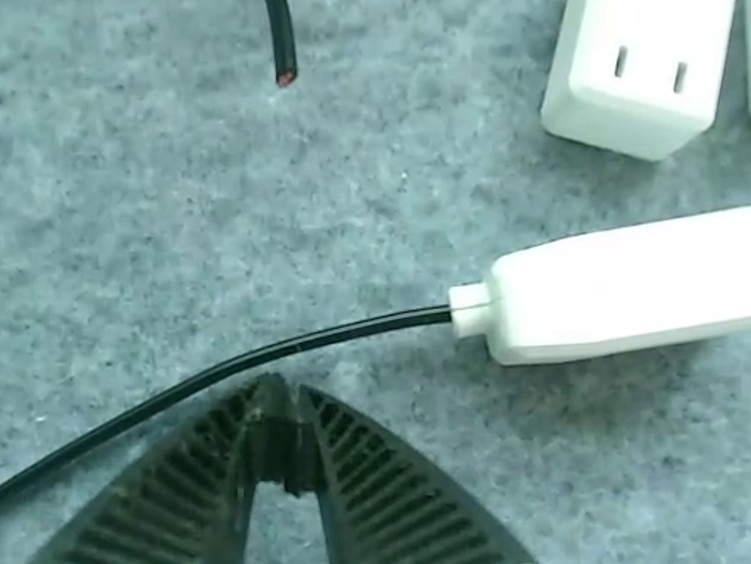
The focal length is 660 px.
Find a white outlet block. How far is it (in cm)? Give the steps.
Position in the image: (644, 28)
Edges: (565, 10), (726, 48)
Apparent span = √((726 - 565)² + (48 - 10)²) = 165 px
Real span ≈ 3.2 cm
Depth = focal length × real span / apparent span = 660 × 3.2 / 165 = 12.8 cm
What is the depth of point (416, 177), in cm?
14.7
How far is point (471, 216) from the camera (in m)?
0.145
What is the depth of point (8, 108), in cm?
15.2
